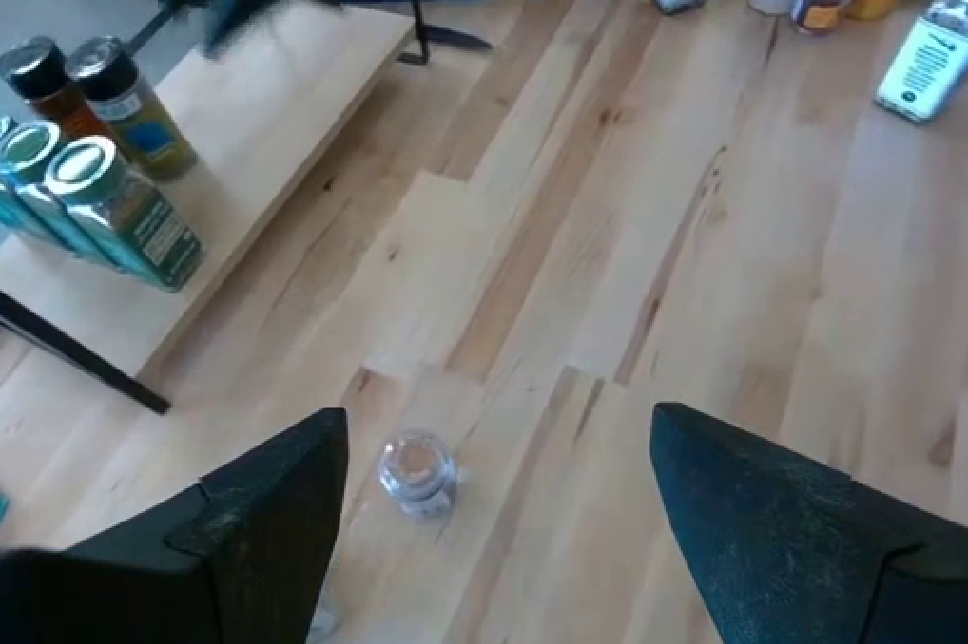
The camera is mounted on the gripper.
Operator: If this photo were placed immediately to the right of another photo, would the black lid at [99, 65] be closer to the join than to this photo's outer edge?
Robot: yes
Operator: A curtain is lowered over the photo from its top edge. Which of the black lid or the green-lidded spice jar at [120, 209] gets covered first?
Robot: the black lid
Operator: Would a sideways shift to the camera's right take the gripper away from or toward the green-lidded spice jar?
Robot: away from
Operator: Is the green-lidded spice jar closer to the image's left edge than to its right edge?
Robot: yes
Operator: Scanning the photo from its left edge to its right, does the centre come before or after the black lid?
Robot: after
